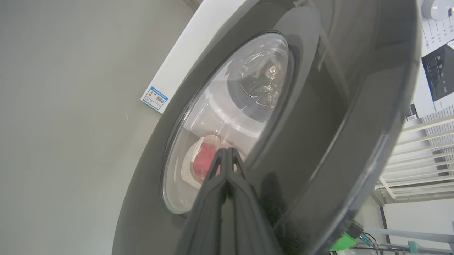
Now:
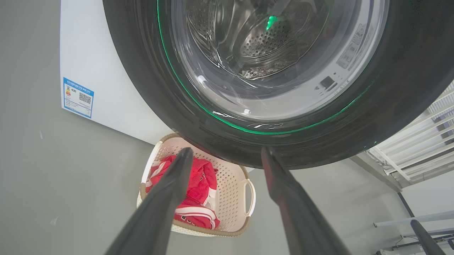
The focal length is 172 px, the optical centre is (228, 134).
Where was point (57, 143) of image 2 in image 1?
[137, 124]
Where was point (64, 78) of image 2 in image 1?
[152, 87]
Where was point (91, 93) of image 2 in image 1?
[166, 99]
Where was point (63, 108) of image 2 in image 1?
[141, 100]
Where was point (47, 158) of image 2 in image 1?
[131, 134]
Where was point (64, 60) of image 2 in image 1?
[157, 79]
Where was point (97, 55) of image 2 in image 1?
[180, 82]
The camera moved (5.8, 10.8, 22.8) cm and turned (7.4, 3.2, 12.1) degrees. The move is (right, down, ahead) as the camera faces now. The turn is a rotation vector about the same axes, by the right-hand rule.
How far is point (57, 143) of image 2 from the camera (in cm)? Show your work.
In image 1: (137, 124)
Lens distortion: too large to triangulate
Depth ~ 44.0 cm
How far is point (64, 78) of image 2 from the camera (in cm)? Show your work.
In image 1: (152, 87)
Lens distortion: too large to triangulate
Depth ~ 39.4 cm
